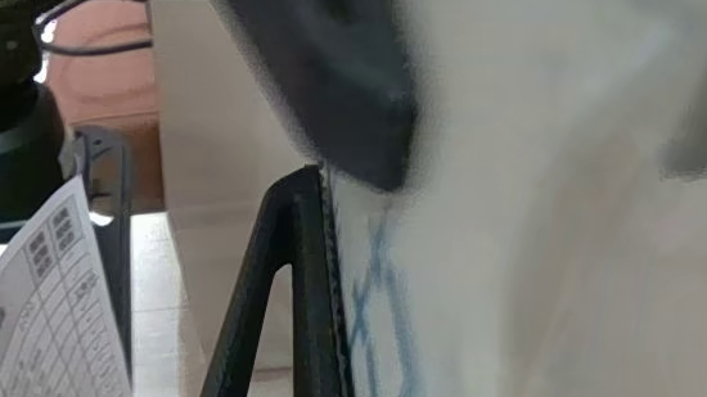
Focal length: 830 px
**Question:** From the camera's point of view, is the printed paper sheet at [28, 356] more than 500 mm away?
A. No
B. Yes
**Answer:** A

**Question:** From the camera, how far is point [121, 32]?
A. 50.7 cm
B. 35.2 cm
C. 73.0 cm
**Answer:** C

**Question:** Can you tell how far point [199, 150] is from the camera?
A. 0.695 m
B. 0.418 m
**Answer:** A

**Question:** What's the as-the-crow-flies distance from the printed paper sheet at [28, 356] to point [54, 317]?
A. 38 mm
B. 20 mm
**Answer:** B

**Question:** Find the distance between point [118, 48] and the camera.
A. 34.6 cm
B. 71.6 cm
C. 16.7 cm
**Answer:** B

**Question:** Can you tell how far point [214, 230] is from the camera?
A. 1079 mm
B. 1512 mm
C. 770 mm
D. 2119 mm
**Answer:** C

